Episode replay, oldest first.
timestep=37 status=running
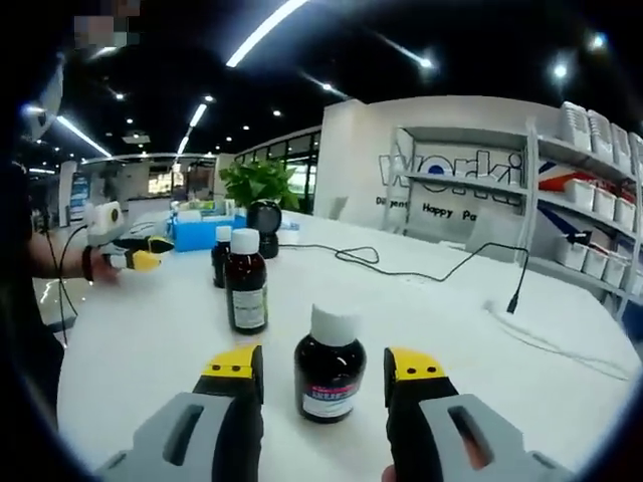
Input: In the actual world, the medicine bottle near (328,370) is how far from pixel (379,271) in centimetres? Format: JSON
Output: {"value_cm": 38.1}
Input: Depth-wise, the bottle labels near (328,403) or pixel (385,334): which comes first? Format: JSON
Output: {"value": "bottle labels near (328,403)"}
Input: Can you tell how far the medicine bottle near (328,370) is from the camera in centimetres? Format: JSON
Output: {"value_cm": 10.5}
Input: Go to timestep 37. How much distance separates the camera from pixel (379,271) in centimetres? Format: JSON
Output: {"value_cm": 46.9}
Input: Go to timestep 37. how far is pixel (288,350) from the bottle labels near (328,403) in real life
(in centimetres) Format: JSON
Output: {"value_cm": 10.3}
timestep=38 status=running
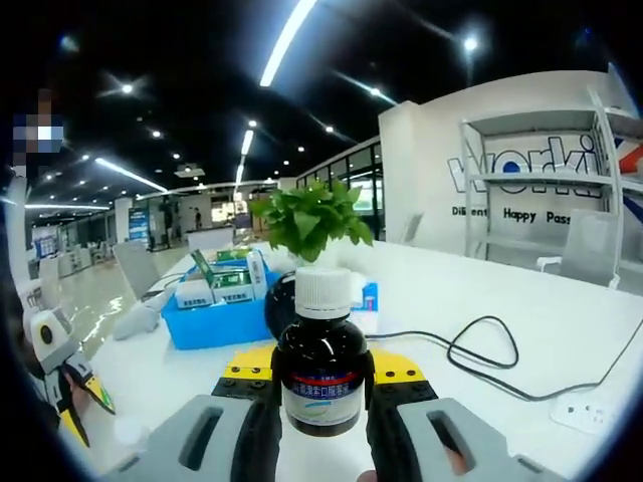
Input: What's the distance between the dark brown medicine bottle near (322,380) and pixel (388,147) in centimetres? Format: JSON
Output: {"value_cm": 344.3}
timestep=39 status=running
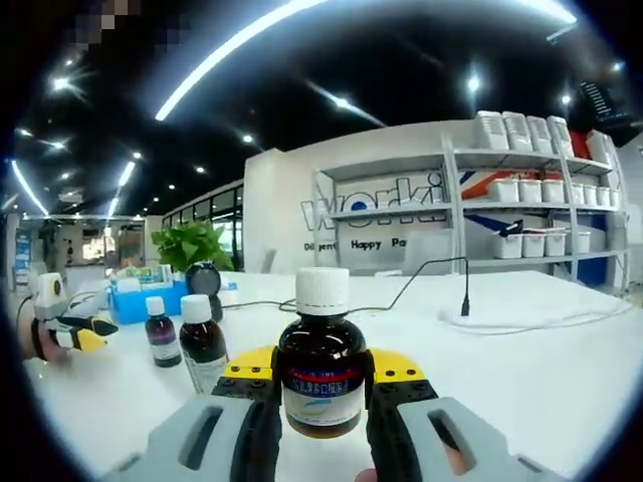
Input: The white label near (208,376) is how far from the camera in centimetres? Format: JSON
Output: {"value_cm": 14.8}
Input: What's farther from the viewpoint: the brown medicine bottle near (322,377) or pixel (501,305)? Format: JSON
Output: {"value": "pixel (501,305)"}
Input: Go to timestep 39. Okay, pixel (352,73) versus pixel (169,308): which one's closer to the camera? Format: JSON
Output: {"value": "pixel (169,308)"}
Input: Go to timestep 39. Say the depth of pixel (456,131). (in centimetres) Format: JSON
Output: {"value_cm": 211.1}
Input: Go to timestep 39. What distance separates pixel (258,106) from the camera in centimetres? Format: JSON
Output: {"value_cm": 225.3}
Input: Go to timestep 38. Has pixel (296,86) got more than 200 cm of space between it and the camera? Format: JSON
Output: {"value": true}
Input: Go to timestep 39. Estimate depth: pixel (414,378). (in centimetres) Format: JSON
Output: {"value_cm": 6.9}
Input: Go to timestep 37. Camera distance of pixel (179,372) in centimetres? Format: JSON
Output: {"value_cm": 13.5}
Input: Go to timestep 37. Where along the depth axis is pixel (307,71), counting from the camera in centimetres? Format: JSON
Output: {"value_cm": 227.5}
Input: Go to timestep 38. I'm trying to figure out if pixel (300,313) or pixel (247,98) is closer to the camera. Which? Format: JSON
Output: {"value": "pixel (300,313)"}
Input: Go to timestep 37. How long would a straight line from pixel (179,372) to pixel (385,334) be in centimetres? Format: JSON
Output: {"value_cm": 23.7}
